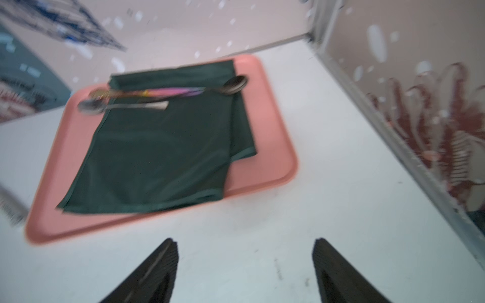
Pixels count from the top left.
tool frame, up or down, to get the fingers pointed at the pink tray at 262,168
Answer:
Down
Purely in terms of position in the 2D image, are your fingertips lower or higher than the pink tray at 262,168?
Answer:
Lower
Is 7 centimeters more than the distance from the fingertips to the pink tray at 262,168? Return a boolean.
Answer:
False
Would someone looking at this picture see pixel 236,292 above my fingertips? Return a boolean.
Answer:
False
